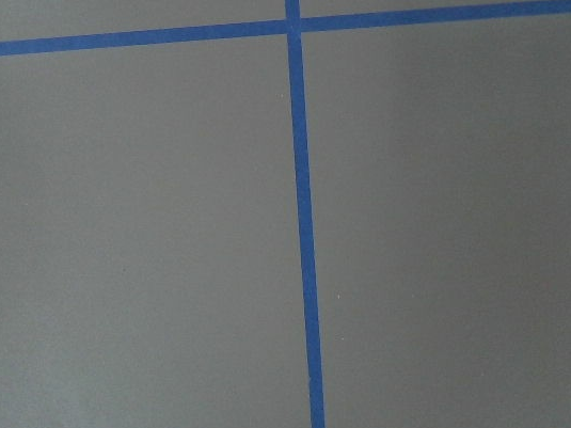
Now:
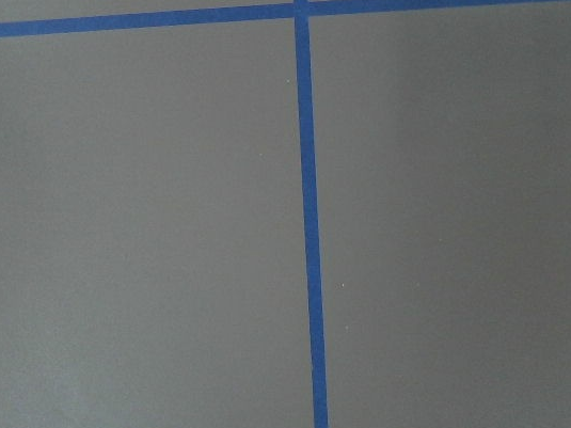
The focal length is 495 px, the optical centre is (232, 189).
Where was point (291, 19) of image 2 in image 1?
[284, 35]
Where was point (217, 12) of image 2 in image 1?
[211, 29]
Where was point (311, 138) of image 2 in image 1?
[305, 152]
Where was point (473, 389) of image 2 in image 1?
[469, 398]
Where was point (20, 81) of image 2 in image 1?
[18, 99]
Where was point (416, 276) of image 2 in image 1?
[411, 288]
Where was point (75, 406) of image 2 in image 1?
[74, 419]
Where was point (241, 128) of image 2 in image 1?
[236, 143]
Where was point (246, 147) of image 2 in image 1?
[241, 162]
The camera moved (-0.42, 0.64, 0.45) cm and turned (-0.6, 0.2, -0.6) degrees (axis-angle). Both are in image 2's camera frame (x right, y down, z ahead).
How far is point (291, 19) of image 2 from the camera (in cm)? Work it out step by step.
In image 1: (284, 35)
Lens distortion: small
Corrected for the turn = (284, 35) rotated by (0.6, -0.2, 0.6) degrees = (284, 30)
Parallax in y = 30 - 19 = 11 px
Pixels from centre = 30 - 189 = -159 px
Depth = (focal length * move down - pixels from centre * move ahead) / parallax = (495 * 0.64 - (-159) * 0.45) / 11 = (316.8 - (-71.55)) / 11 = 388.35 / 11 = 35.3 cm
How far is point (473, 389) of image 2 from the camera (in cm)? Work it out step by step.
In image 1: (469, 398)
Lens distortion: small
Corrected for the turn = (469, 398) rotated by (0.6, -0.2, 0.6) degrees = (464, 394)
Parallax in x = 464 - 473 = -9 px, too small to triangulate
Depth ≈ 36.0 cm
